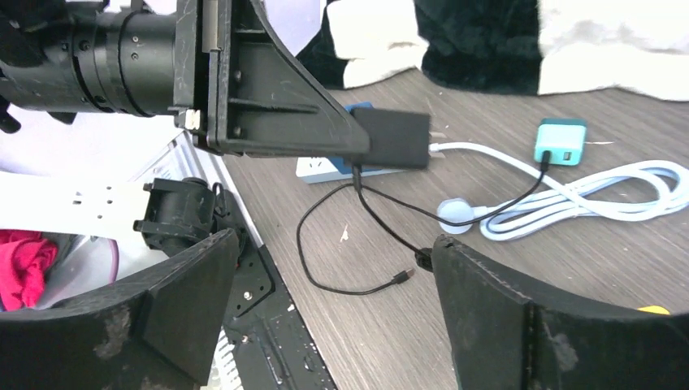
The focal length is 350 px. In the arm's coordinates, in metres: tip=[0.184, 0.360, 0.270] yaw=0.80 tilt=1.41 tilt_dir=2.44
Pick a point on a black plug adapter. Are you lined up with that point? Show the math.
Black plug adapter: at (398, 129)
Where the gripper would land if it went straight down: (440, 332)
Gap right in the picture ≈ 0.026 m (as if seen from straight overhead; perspective puts the point's pixel left of the landing spot)
Gap up in the picture ≈ 0.080 m
Picture right, in the arm's axes = (cos(yaw), sin(yaw)) = (cos(0.80), sin(0.80)) = (0.697, 0.717)
Picture up, in the arm's axes = (-sin(yaw), cos(yaw)) = (-0.717, 0.697)
Move = gap right × picture right + gap up × picture up = 0.026 × (0.697, 0.717) + 0.080 × (-0.717, 0.697) = (-0.039, 0.074) m
Target = tip + move = (0.184, 0.360) + (-0.039, 0.074) = (0.145, 0.434) m
Length of the move = √((-0.039)² + 0.074²) = 0.084 m
Lined up (within 0.02 m)? 0.084 ≥ 0.02, so no
